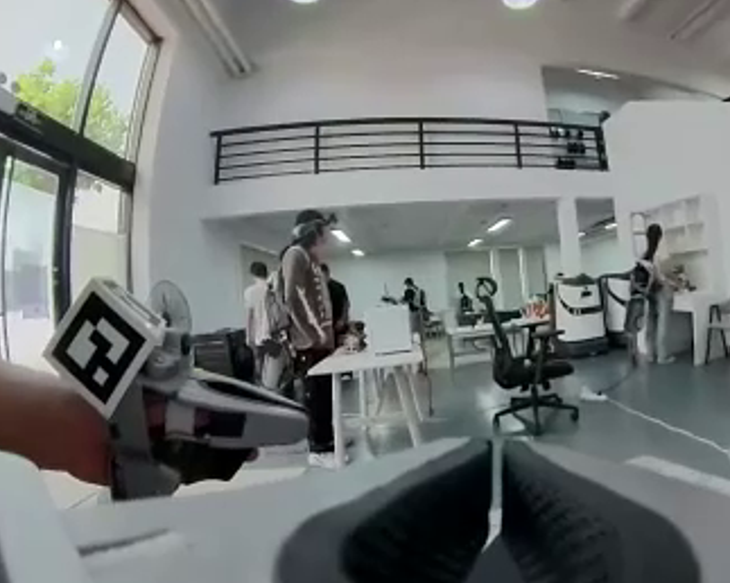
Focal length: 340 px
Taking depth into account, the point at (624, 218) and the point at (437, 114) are 332 centimetres apart.
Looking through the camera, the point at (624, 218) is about 393 centimetres away.
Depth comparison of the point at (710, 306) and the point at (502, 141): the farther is the point at (502, 141).
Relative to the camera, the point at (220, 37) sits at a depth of 441 centimetres.
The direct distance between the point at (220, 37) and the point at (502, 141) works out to 450 centimetres.
